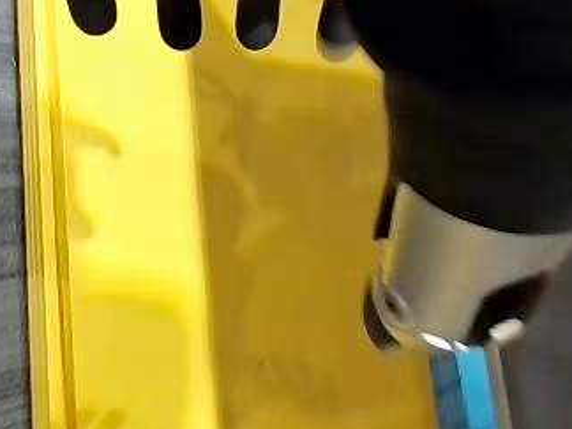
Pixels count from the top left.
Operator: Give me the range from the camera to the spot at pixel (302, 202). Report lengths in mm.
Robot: The spot at pixel (302, 202) sits about 591 mm away.
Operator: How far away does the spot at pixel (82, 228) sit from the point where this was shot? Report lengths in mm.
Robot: The depth is 444 mm.
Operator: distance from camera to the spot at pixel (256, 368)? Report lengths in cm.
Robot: 54.0 cm.
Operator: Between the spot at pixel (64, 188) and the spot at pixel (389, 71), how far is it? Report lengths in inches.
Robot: Estimated: 16.0 in.
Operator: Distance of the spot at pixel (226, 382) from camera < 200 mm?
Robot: No.
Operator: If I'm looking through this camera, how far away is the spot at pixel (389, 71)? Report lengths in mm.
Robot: Estimated at 85 mm.
